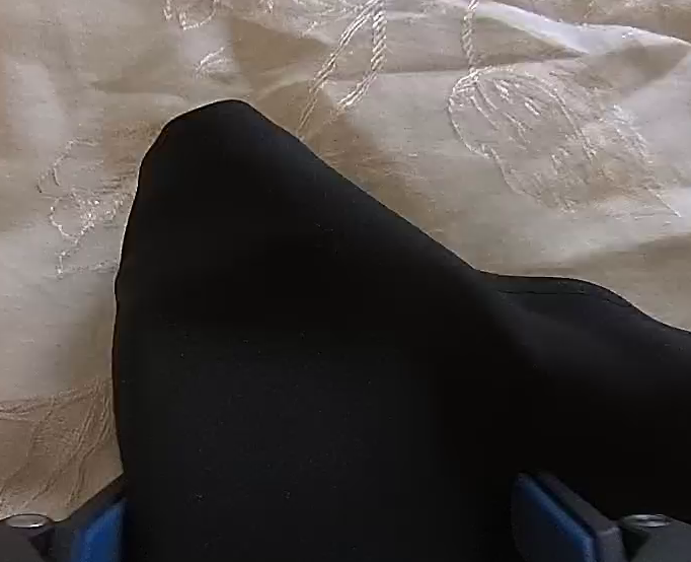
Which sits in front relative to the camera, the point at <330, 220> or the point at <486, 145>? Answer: The point at <330, 220> is closest.
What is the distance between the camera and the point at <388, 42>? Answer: 19.3 cm, roughly.
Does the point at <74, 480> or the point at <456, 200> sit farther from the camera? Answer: I think the point at <456, 200>.
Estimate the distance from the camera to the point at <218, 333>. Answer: Somewhere near 13.5 cm.
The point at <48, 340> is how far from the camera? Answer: Its depth is about 15.0 cm.
